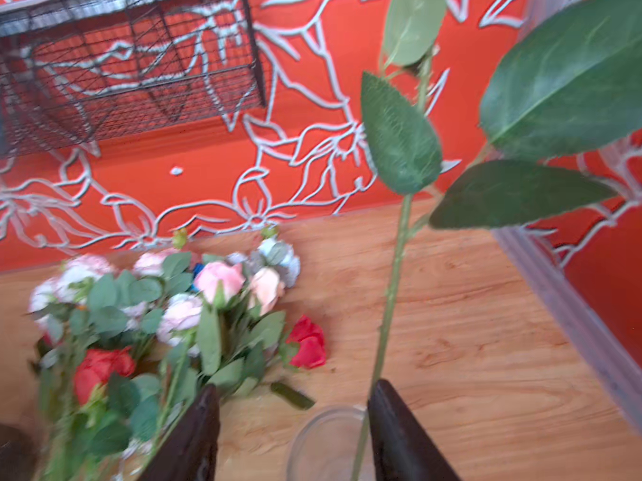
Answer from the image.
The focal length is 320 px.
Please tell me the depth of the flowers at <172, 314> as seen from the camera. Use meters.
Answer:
0.393 meters or so.
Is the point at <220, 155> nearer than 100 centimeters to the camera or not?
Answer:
yep
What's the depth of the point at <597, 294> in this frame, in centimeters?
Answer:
Around 46.9 centimeters.
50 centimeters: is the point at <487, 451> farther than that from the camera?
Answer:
nope
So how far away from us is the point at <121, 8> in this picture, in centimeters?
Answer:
The depth is 35.5 centimeters.
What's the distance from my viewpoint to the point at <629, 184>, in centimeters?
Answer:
It's 39.0 centimeters away.
